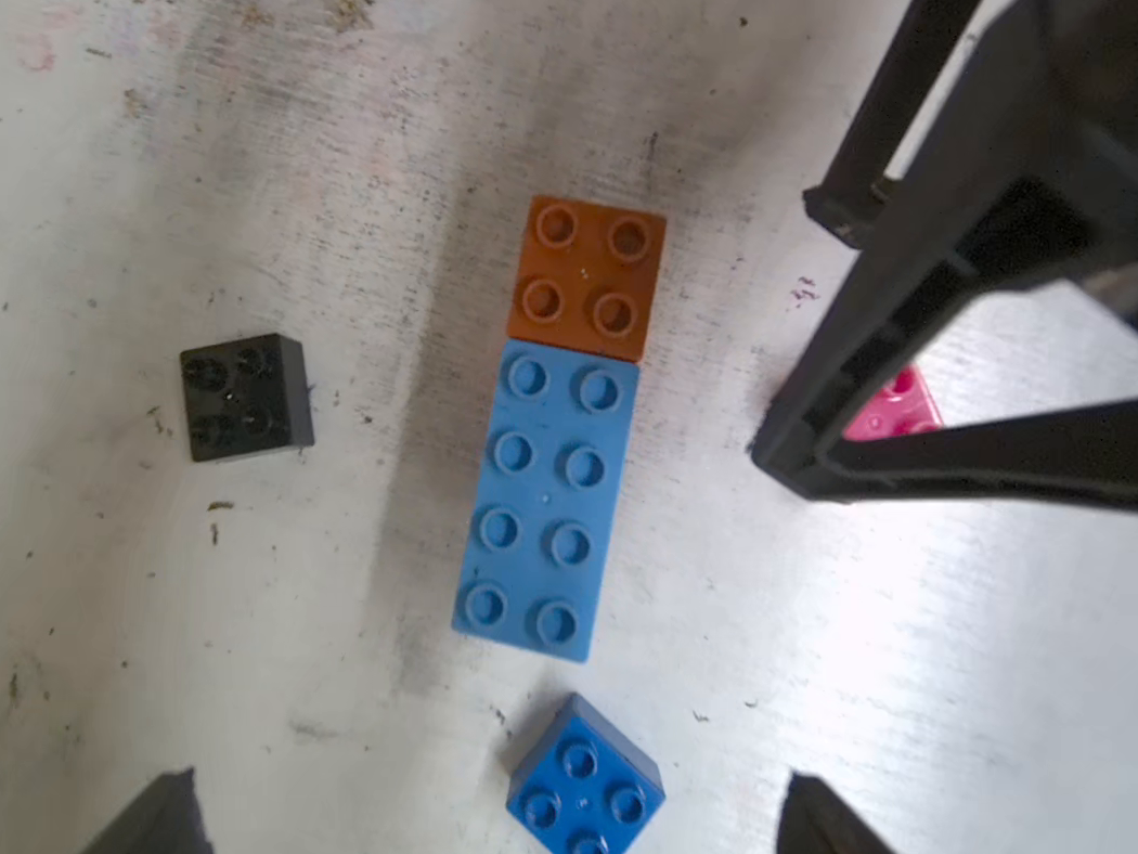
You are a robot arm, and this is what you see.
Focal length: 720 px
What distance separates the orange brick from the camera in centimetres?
Roughly 16.3 cm from the viewpoint.

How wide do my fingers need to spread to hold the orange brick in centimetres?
That'd be about 3.1 cm.

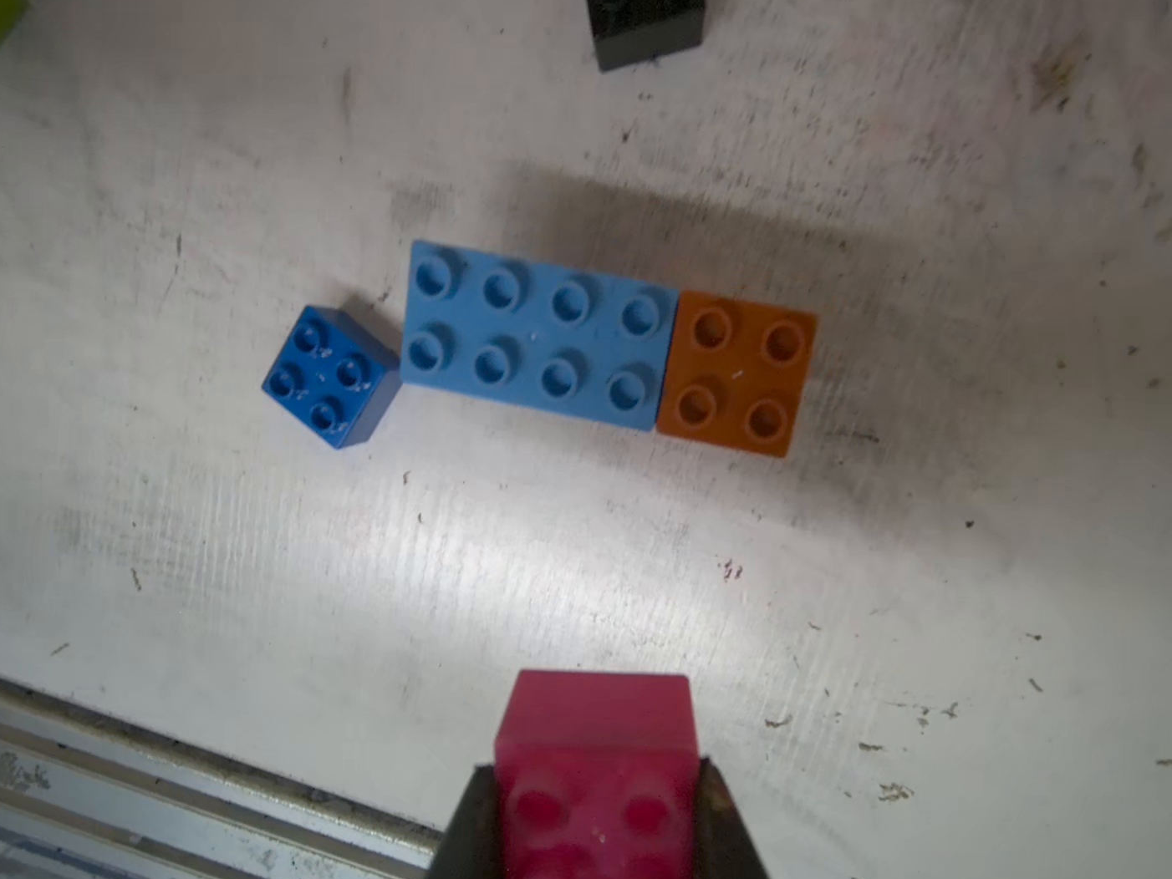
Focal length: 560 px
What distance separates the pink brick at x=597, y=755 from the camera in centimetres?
Roughly 8.9 cm from the viewpoint.

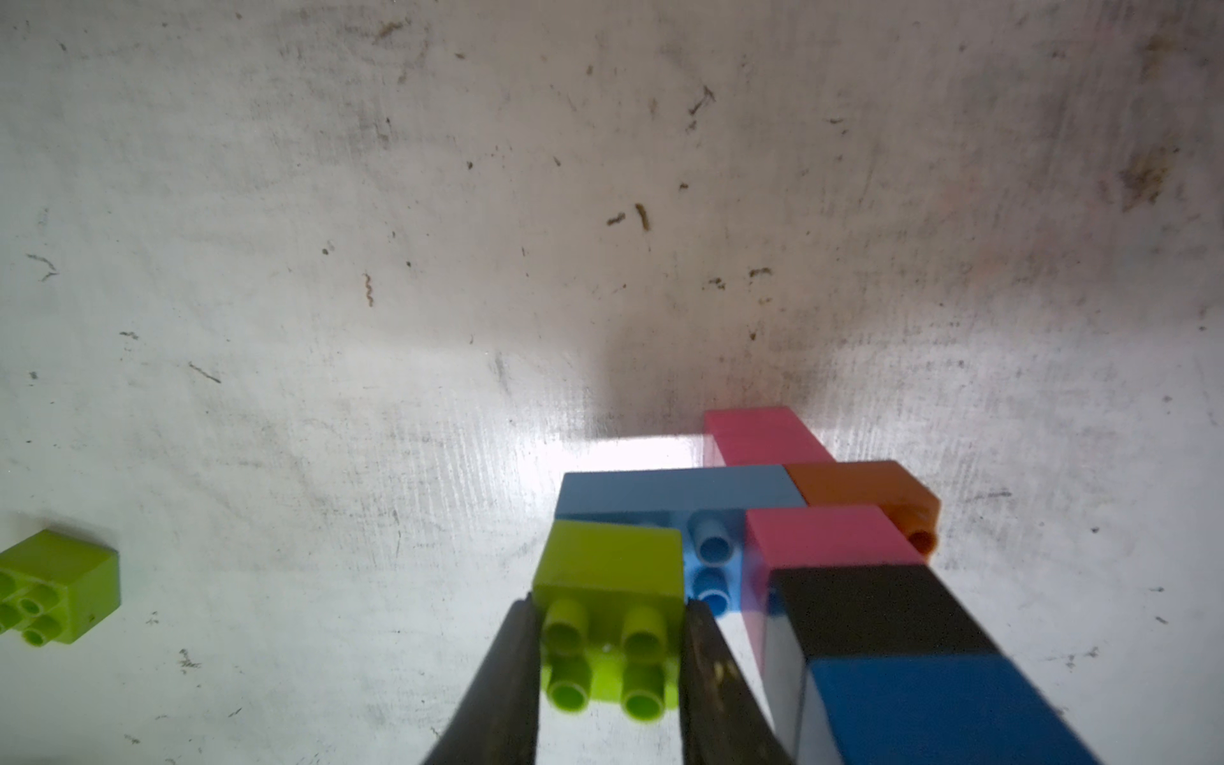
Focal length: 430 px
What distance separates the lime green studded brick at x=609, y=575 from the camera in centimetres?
Roughly 8.8 cm from the viewpoint.

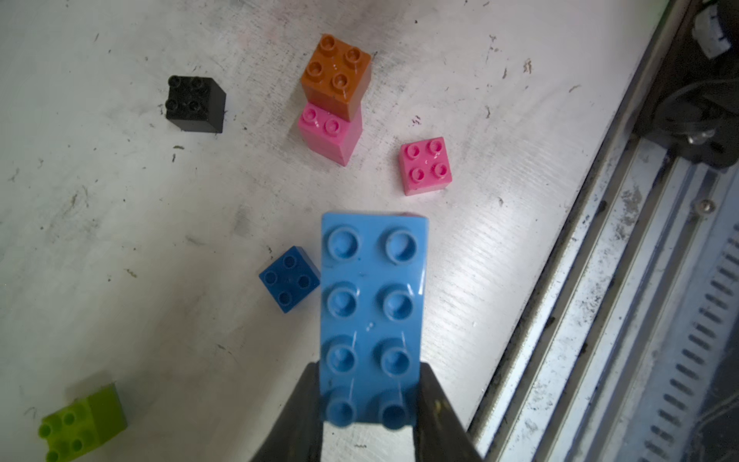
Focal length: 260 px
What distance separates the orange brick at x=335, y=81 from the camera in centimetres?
Roughly 14.4 cm from the viewpoint.

